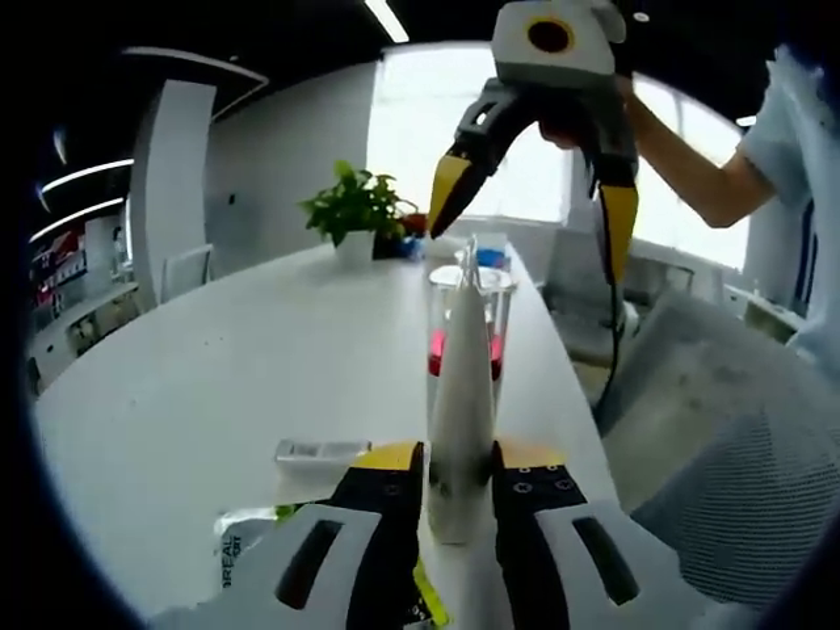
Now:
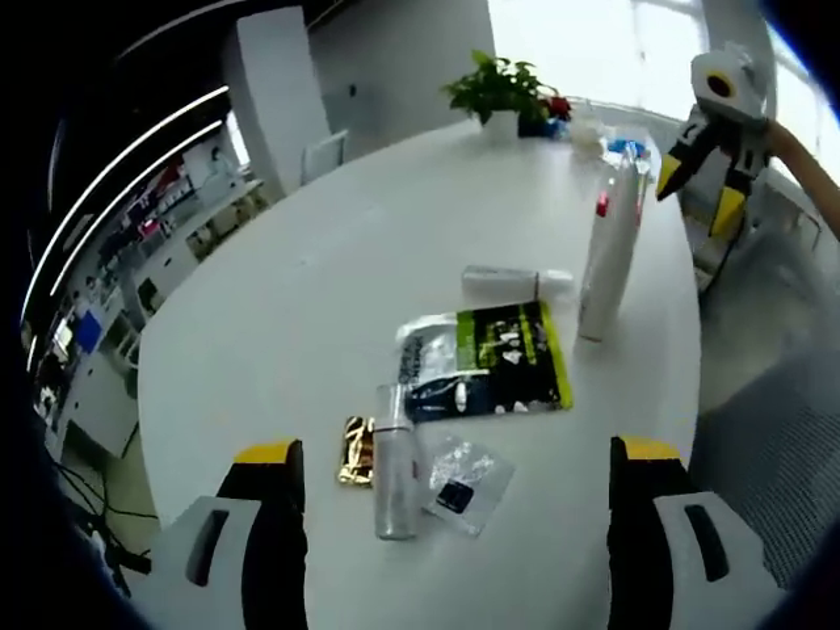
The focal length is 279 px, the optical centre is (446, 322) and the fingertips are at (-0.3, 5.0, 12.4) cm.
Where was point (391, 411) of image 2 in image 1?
out of view
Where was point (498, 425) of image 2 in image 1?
out of view
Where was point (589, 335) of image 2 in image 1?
[451, 541]
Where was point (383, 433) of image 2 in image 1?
out of view
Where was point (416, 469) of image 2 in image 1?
out of view
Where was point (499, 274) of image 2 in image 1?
[318, 455]
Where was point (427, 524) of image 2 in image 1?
out of view
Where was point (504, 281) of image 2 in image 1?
[324, 464]
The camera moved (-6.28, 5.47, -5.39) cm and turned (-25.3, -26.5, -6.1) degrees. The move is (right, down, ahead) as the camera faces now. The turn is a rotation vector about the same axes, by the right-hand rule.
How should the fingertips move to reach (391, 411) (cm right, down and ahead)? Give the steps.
Same point in image 1: out of view, so can't triangulate
Estimated depth ≈ 20.3 cm
Right of the camera ≈ -4.2 cm
Down from the camera ≈ 6.8 cm
Offset = (right, down, depth) - fingertips = (-4.2, 6.8, 20.3) - (-0.3, 5.0, 12.4) = (-3.9, 1.8, 7.9) cm
Is that point where the fingertips would close? no
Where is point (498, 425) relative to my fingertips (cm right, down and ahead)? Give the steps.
Same point in image 1: out of view, so can't triangulate
Estimated depth ≈ 20.9 cm
Right of the camera ≈ 4.1 cm
Down from the camera ≈ 8.2 cm
Offset = (right, down, depth) - fingertips = (4.1, 8.2, 20.9) - (-0.3, 5.0, 12.4) = (4.4, 3.2, 8.5) cm
Is that point where the fingertips would close? no
